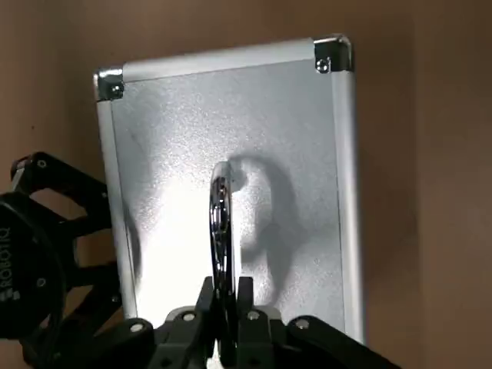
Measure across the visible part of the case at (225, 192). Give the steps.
Actual size ~ 14.8 cm
Opposite edges: (109, 197), (356, 187)
Size in pixels = sqrt((356 - 109)**2 + (197 - 187)**2) = 247 px
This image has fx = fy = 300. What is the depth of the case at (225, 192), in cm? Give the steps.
Depth = focal length * actual size / size in pixels = 300 * 14.8 / 247 = 18.0 cm
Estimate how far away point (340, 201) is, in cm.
17.0
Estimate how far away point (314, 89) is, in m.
0.164
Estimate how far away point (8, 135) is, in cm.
37.0
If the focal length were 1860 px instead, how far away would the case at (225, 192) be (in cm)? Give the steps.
Depth = focal length * actual size / size in pixels = 1860 * 14.8 / 247 = 111.4 cm
